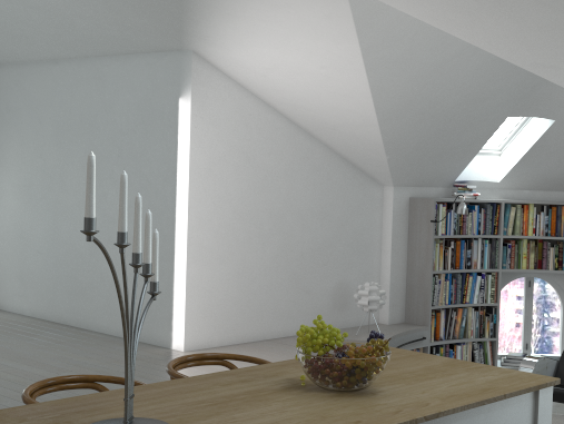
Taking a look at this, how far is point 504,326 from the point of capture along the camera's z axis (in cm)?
2701

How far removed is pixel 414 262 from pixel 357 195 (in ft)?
3.34

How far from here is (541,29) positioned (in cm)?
619

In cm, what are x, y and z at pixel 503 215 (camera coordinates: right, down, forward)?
(245, 4, 1076)

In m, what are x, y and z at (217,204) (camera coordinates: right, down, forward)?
(-0.57, -0.07, 8.91)

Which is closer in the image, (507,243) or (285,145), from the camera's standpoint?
(285,145)

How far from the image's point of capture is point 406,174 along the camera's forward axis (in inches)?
401

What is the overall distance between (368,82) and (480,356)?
417 centimetres

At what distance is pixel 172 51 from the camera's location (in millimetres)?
8816

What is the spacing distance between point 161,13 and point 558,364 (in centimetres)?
480

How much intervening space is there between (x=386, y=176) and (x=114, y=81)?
285 centimetres

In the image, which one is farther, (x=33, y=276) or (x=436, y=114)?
(x=33, y=276)

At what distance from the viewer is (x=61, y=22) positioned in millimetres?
9081

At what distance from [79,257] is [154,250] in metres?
6.62

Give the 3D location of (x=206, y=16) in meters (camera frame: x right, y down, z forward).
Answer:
(-0.58, -1.53, 7.83)

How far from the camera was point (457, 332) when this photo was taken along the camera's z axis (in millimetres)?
10701

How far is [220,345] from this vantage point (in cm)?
903

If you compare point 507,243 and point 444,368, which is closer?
point 444,368

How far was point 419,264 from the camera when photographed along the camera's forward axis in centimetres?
1048

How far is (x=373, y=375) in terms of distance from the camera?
3.64 metres

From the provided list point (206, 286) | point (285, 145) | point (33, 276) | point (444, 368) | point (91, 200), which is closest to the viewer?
point (91, 200)

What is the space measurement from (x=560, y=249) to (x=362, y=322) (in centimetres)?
245

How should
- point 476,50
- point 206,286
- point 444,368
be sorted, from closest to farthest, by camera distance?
point 444,368 → point 476,50 → point 206,286
